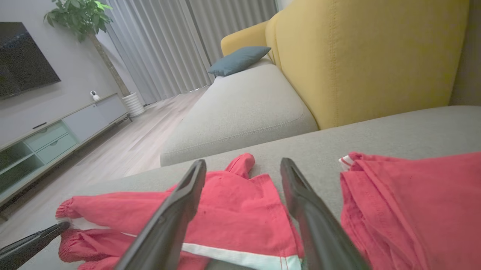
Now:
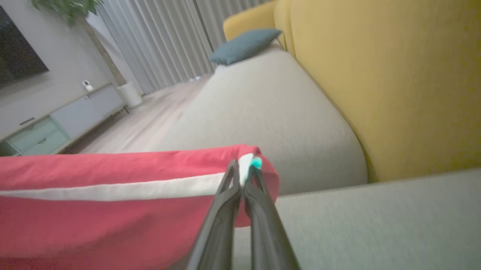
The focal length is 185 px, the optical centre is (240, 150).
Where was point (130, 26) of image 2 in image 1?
[135, 42]
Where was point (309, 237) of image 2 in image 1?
[267, 147]
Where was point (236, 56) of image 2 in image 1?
[232, 68]
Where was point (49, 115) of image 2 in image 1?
[60, 120]
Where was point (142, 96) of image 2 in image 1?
[144, 106]
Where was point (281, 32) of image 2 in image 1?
[270, 49]
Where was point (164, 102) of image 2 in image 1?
[165, 111]
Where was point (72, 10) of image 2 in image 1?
[83, 27]
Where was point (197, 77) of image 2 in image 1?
[196, 89]
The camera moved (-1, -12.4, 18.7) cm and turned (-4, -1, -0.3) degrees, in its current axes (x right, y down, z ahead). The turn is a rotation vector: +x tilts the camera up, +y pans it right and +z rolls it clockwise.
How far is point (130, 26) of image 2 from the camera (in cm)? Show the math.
In image 1: (135, 42)
Lens distortion: small
Corrected for the turn = (135, 42) rotated by (4, 1, 0.3) degrees = (135, 25)
Shift in x = 135 - 130 = 5 px, too small to triangulate
Depth ≈ 306.4 cm
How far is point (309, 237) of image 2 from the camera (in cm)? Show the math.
In image 1: (267, 147)
Lens distortion: small
Corrected for the turn = (267, 147) rotated by (4, 1, 0.3) degrees = (270, 134)
Shift in y = 134 - 237 = -103 px
Pixels from centre = 134 - 150 = -16 px
Depth = (focal length * move down - pixels from centre * move ahead) / shift = (185 * (-12.4) - (-16) * 18.7) / (-103) = (-2294 - (-299.2)) / (-103) = -1994.8 / (-103) = 19.4 cm
